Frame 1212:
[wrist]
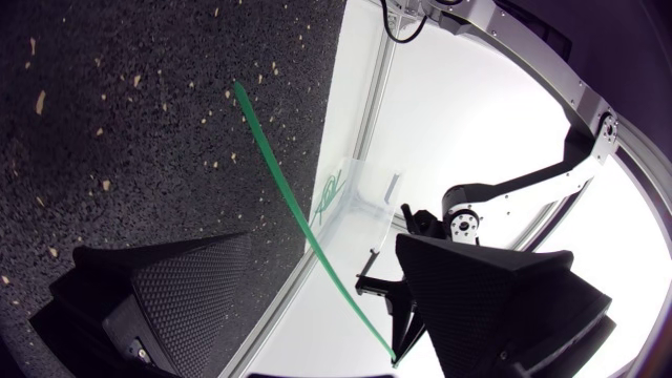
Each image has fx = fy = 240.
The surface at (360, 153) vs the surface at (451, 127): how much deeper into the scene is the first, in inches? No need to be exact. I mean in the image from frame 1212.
6 in
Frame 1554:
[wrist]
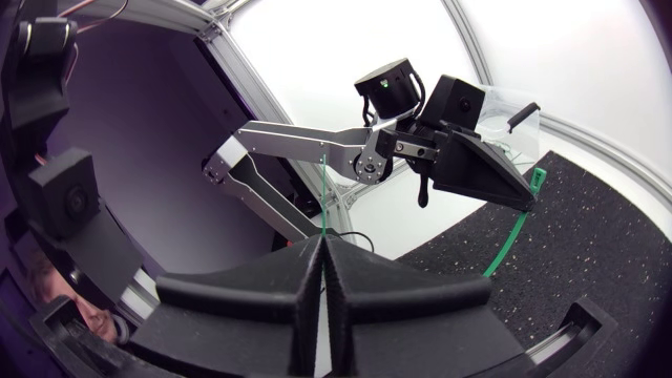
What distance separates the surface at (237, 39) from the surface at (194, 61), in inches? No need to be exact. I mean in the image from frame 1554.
91 in
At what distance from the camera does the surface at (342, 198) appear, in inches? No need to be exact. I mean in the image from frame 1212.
28 in
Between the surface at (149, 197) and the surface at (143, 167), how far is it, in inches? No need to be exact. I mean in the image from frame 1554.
8 in
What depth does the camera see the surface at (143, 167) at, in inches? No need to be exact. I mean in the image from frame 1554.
46 in
